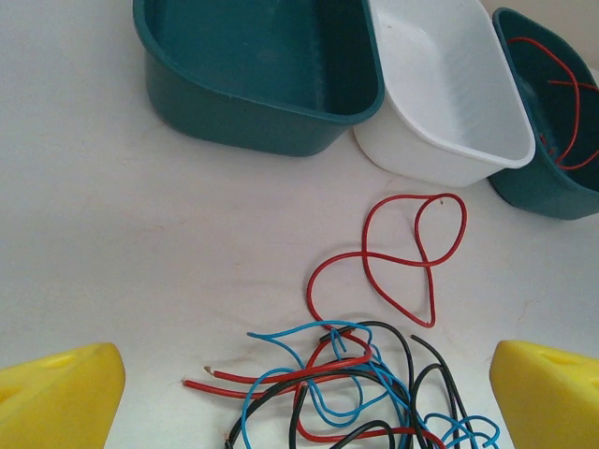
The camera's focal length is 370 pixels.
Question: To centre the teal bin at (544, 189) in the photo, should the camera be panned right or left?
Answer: right

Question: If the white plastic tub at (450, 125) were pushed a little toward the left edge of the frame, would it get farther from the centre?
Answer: no

